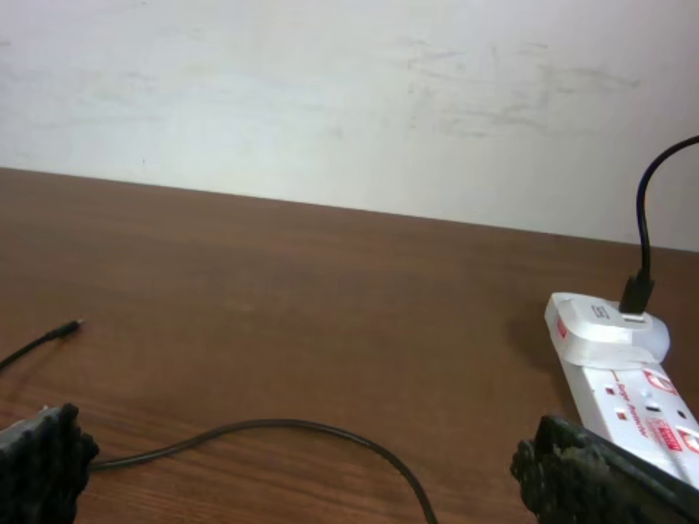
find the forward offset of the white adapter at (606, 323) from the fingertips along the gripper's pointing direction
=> The white adapter at (606, 323) is 8.2 in ahead.
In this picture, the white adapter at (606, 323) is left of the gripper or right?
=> Right, as far as I can tell.
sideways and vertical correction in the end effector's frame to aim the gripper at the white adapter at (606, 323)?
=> Move the gripper 8.1 in right and 4.1 in down.
